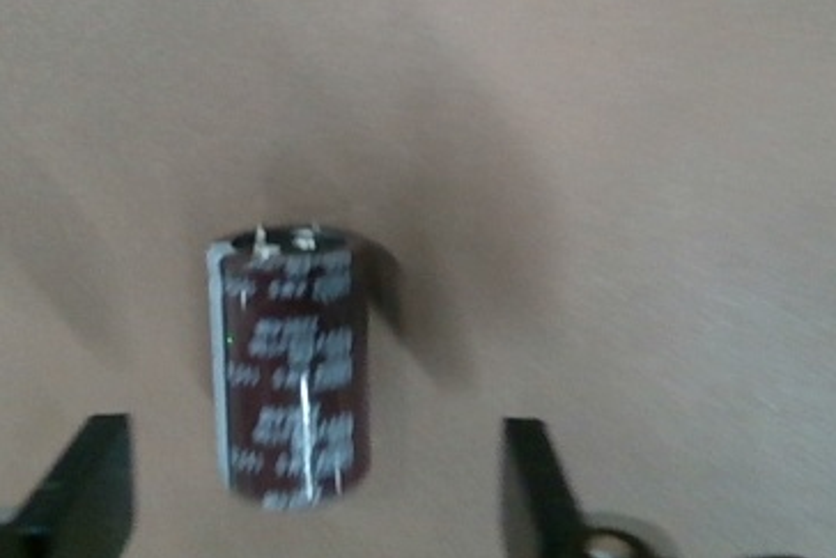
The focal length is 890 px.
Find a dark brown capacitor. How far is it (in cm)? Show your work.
Pixel: (295, 373)
Endpoints: (212, 367), (366, 367)
Size in pixels = 366 - 212 = 154 px
Actual size ≈ 2.7 cm
Distance from the camera = focal length · actual size / size in pixels = 890 · 2.7 / 154 = 15.6 cm
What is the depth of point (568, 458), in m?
0.180
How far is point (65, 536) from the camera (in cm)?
12.5
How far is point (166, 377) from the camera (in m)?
0.188
